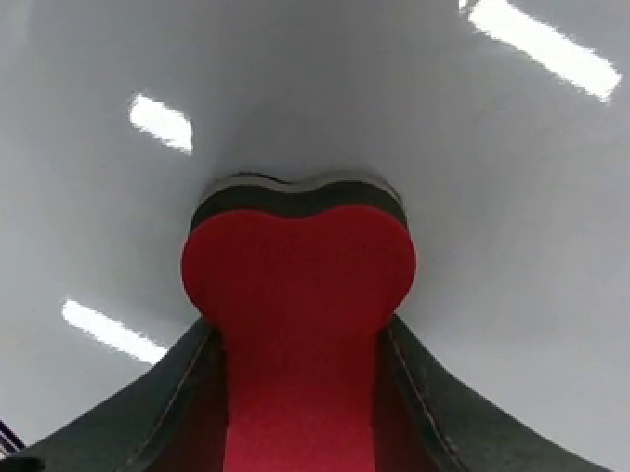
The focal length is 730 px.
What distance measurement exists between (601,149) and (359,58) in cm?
4.7

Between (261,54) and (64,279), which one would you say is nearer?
(261,54)

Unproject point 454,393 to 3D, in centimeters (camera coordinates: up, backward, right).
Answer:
(-2.2, -10.0, 1.9)

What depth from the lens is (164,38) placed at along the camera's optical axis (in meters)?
0.12

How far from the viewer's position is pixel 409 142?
0.13m

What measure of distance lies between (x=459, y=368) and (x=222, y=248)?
0.07 meters

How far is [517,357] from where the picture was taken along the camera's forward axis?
15.7 centimetres

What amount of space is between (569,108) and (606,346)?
2.18 inches

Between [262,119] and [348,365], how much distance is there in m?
0.05

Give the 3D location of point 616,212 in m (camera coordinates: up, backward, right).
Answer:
(0.004, -0.139, 0.058)

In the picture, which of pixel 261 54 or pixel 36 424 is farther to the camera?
pixel 36 424

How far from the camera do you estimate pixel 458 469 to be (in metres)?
0.07

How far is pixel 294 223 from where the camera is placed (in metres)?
0.12

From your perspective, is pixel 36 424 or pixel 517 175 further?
pixel 36 424

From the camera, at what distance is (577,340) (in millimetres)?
154

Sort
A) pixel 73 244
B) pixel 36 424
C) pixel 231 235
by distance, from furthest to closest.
pixel 36 424, pixel 73 244, pixel 231 235

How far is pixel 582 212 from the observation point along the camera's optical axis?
5.48 inches

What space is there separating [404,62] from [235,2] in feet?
0.10

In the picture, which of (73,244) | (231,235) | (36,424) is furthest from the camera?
(36,424)

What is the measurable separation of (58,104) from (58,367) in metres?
0.06

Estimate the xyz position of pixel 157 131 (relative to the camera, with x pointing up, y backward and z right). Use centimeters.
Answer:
(1.9, -13.2, -2.9)

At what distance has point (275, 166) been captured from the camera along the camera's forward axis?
135 millimetres

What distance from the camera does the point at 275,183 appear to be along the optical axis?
0.442ft
